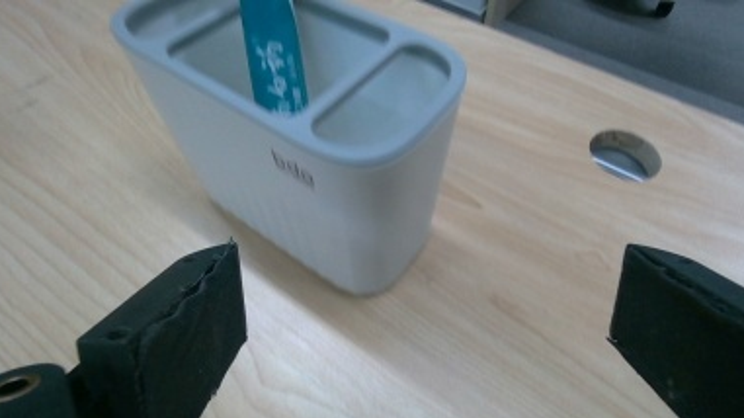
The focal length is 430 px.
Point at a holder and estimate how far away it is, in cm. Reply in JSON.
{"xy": [301, 186], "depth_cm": 16.9}
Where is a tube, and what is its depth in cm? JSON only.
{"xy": [274, 59], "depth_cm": 18.5}
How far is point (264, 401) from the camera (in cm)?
20.2
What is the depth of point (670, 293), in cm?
7.3
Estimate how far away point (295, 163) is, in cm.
15.6
